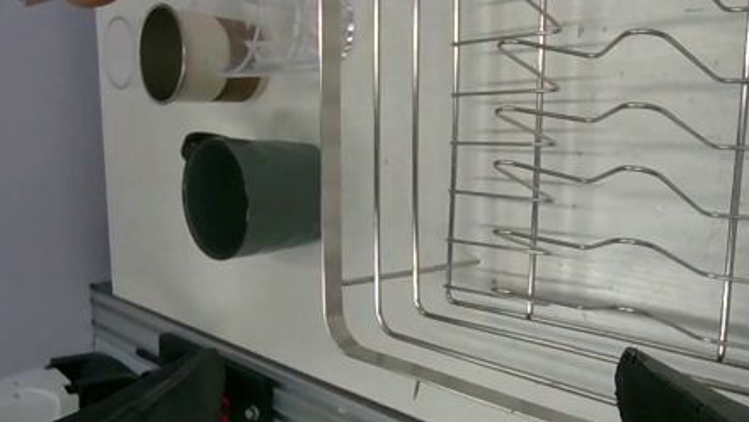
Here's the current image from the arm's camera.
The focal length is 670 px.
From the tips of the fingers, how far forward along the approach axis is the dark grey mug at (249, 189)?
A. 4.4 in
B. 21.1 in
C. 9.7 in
C.
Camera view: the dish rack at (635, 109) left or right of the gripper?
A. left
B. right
B.
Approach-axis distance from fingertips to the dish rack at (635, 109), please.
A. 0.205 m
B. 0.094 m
A.
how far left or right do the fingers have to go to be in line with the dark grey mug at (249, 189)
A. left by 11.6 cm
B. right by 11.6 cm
A.
